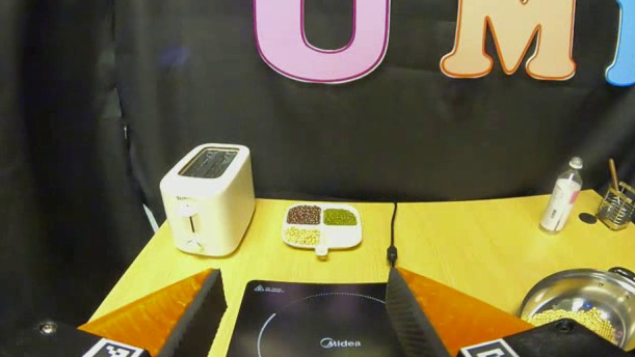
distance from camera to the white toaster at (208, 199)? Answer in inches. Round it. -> 20 inches
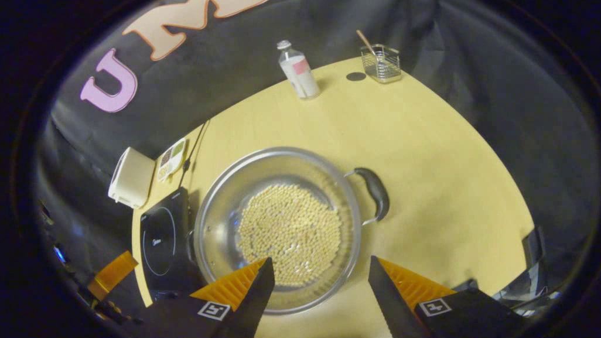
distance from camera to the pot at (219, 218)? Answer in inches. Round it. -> 12 inches
